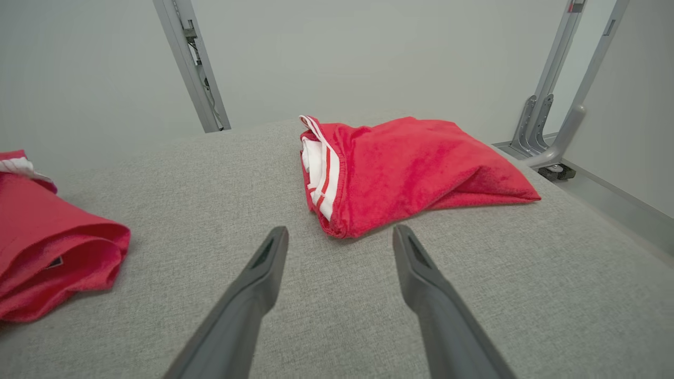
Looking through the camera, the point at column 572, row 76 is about 33.4 in away.
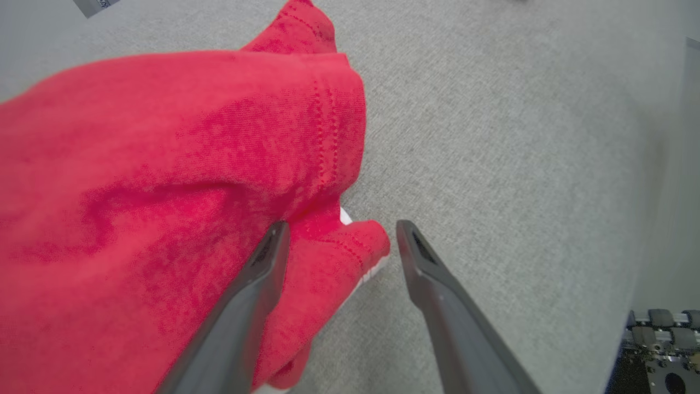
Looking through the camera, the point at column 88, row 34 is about 7.7 in away.
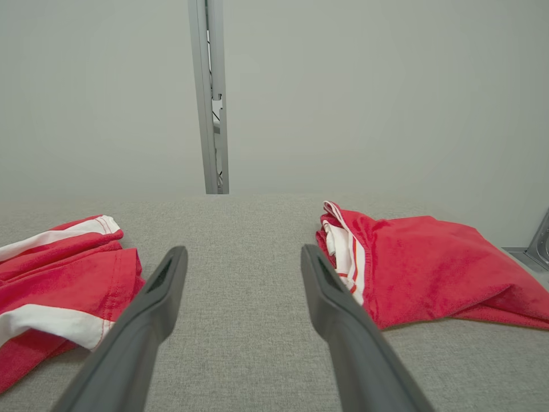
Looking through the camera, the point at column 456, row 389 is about 7.9 in away.
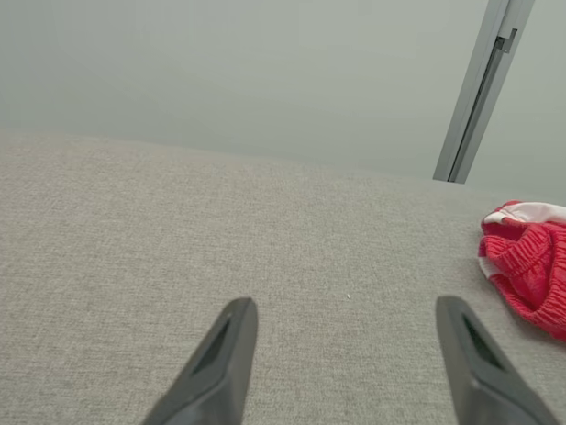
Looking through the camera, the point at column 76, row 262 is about 11.1 in away.
